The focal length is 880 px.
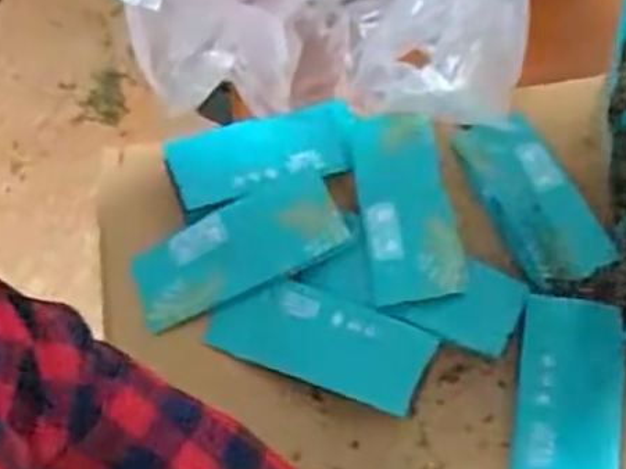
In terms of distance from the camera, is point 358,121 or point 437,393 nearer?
point 437,393

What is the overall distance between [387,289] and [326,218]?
5.9cm

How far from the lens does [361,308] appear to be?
20.37 inches

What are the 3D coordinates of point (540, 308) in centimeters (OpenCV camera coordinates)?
(12.9, 4.2, 50.8)

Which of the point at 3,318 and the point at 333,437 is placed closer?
the point at 3,318

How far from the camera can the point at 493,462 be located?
49.4 centimetres

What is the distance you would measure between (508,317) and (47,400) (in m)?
0.268

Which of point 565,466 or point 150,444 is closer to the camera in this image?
point 150,444

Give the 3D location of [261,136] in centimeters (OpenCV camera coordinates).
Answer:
(-3.4, -6.5, 58.2)

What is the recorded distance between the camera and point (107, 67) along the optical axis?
1422 mm

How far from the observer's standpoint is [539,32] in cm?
85.7

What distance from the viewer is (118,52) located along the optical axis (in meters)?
1.431

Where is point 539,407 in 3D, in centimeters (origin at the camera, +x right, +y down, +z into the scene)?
(12.3, 9.4, 48.9)

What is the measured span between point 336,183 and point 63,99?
0.951m

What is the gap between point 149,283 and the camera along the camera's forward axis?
21.51 inches

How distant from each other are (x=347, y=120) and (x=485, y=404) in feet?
0.659

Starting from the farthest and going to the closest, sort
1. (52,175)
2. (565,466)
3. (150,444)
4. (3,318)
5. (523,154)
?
(52,175) → (523,154) → (565,466) → (150,444) → (3,318)

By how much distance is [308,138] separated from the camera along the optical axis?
22.82 inches

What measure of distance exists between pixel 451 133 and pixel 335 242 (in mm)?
125

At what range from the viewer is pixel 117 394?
377 millimetres

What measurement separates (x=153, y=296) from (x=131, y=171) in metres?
0.096

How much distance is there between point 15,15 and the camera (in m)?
1.512

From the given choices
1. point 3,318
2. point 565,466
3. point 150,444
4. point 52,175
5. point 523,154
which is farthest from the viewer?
point 52,175
